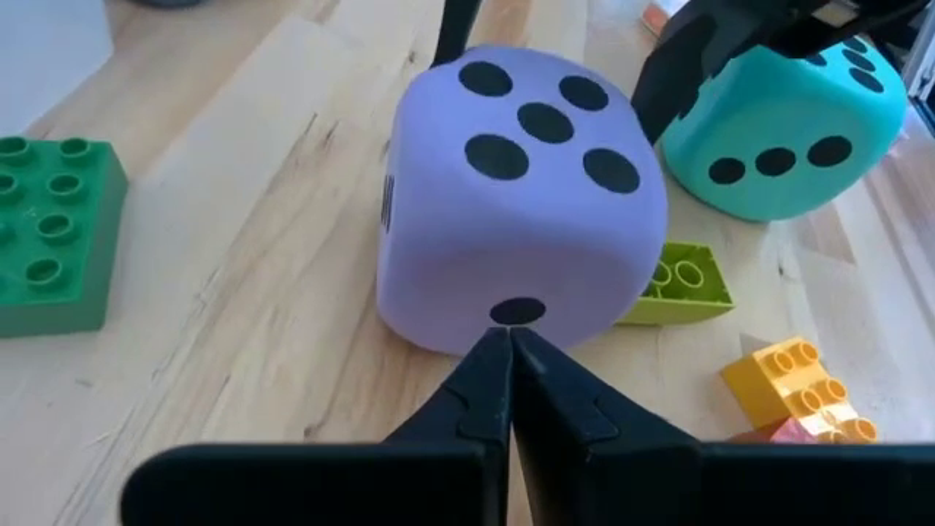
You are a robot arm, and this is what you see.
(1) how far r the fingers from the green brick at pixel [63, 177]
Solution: 152 mm
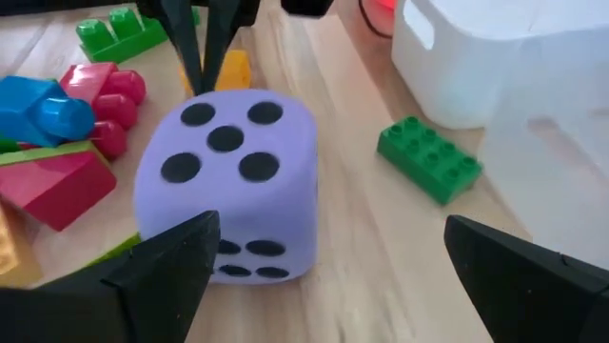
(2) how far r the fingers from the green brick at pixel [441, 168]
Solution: 120 mm
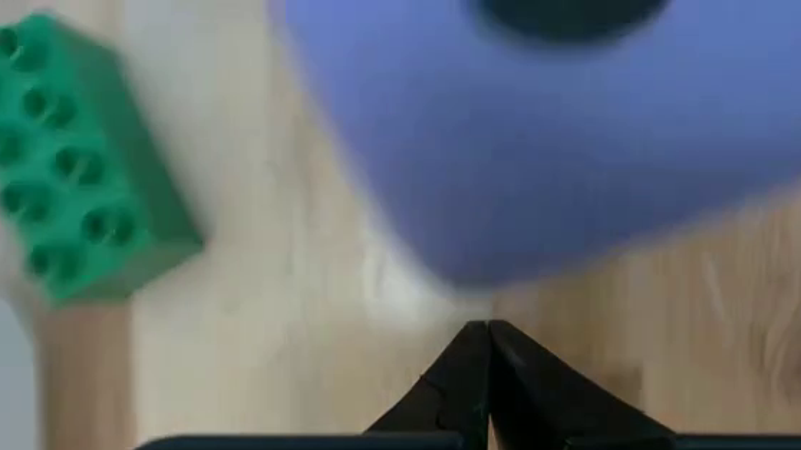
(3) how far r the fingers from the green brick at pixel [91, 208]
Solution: 99 mm
